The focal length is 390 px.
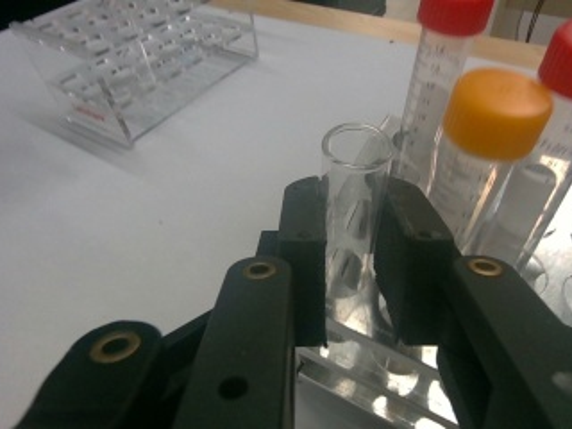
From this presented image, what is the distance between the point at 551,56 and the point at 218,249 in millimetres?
179

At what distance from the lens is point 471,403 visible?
0.064 metres

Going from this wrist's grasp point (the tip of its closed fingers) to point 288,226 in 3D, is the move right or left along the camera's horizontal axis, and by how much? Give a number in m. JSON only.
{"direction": "left", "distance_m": 0.018}

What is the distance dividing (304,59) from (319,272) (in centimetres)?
32.7

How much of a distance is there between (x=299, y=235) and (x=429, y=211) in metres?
0.030

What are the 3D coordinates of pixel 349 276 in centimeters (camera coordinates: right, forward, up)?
(1.6, 9.4, -1.5)

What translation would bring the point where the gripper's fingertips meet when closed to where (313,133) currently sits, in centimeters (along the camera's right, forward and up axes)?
(0.2, 17.6, 6.7)

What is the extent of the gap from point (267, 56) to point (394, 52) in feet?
0.398

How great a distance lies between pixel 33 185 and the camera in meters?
0.275

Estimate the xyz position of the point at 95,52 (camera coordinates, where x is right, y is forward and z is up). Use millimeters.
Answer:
(-114, 245, 98)

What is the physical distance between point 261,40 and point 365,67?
0.390 feet

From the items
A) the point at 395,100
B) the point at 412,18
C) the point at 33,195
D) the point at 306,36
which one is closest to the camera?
the point at 33,195

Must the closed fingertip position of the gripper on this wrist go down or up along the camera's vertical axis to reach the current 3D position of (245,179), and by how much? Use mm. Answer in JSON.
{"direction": "up", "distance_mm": 29}

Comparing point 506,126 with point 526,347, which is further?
point 506,126

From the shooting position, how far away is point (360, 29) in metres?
0.450

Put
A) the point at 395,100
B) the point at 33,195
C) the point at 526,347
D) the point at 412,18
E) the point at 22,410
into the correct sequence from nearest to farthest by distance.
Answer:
the point at 526,347 → the point at 22,410 → the point at 33,195 → the point at 395,100 → the point at 412,18

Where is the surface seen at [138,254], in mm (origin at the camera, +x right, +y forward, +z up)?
(-82, 225, -23)

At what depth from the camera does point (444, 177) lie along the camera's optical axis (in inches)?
3.27

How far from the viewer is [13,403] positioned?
17.6 centimetres

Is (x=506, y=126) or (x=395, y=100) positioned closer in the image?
(x=506, y=126)

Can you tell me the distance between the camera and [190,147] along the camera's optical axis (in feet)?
0.946

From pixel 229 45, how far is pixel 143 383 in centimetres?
36.9

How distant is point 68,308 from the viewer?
0.206 meters

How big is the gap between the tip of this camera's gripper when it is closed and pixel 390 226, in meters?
0.026

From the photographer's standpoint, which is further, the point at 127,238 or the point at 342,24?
the point at 342,24

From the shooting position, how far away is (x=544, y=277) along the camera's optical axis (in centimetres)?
10.6

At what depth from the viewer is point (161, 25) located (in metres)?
0.276
